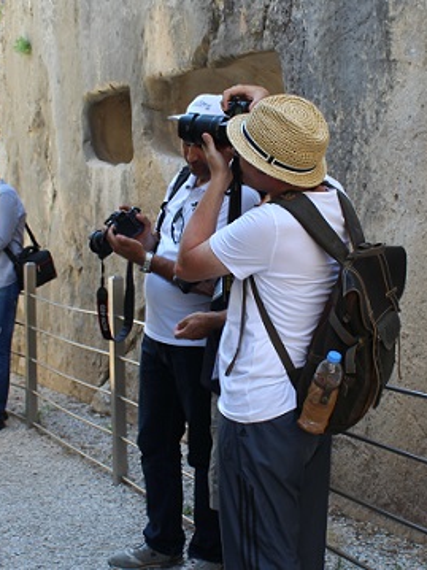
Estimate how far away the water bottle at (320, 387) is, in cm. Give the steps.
Endpoints: (337, 351), (310, 433)
True size ≈ 22.9 cm
Size in the image = √((337 - 310)² + (433 - 351)²) = 86 px
Focal length ≈ 990 px
Distance = focal length · true size / size in the image = 990 · 22.9 / 86 = 263.6 cm
